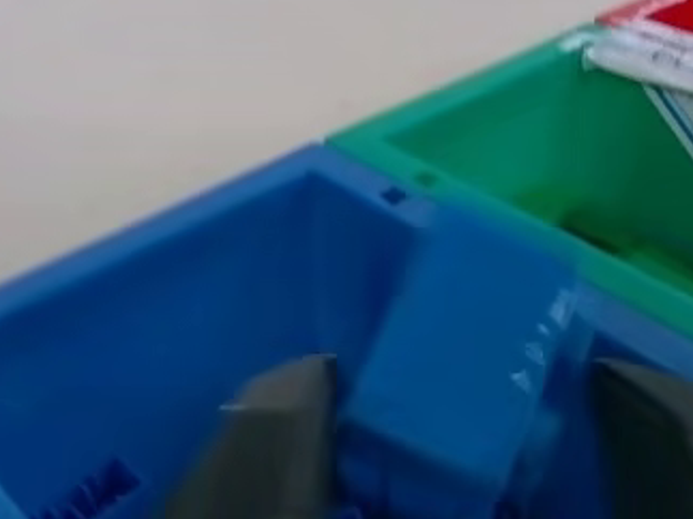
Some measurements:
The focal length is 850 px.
[request] Which has more distance from the camera: the spot at (541, 144) or the blue block at (443, 369)?
[reply] spot at (541, 144)
[request] Please compute the straight-line distance between the spot at (672, 155) and the blue block at (443, 369). Give it in cm. No need to be exact.
[reply] 20
[request] how far away is the spot at (610, 230) from the spot at (541, 144)
Give it in cm. No need to be exact.
[reply] 4
[request] distance from camera to the spot at (387, 127), in cm? No need to be exact.
[reply] 22
[request] Is the spot at (653, 412) or the spot at (672, 155) the nearer one?
[reply] spot at (653, 412)
[request] The spot at (567, 211) is how far from the spot at (387, 127), in cm? No need to be exact.
[reply] 10
[request] What's the range from the camera to the spot at (610, 230), in cm? No need to be exact.
[reply] 29
[request] Depth estimate for the spot at (567, 211), please. Give it in cm. No need to be exact.
[reply] 29
